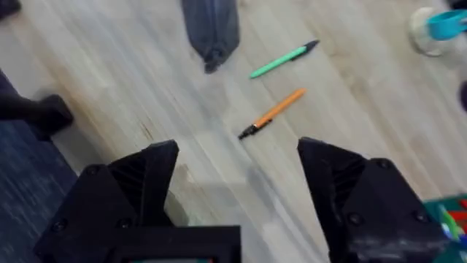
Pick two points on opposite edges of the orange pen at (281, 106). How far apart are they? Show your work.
Actual span ≈ 14.5 cm
Edge pixels: (239, 139), (305, 89)
Apparent span = √((305 − 239)² + (139 − 89)²) = 83 px
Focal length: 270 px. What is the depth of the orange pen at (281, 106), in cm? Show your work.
Depth = focal length × actual span ÷ apparent span = 270 × 14.5 ÷ 83 = 47.2 cm
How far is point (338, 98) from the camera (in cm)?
48.4
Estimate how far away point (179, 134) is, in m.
0.42
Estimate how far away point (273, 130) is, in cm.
45.1
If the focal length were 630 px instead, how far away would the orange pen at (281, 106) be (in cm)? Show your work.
Depth = focal length × actual span ÷ apparent span = 630 × 14.5 ÷ 83 = 110.1 cm
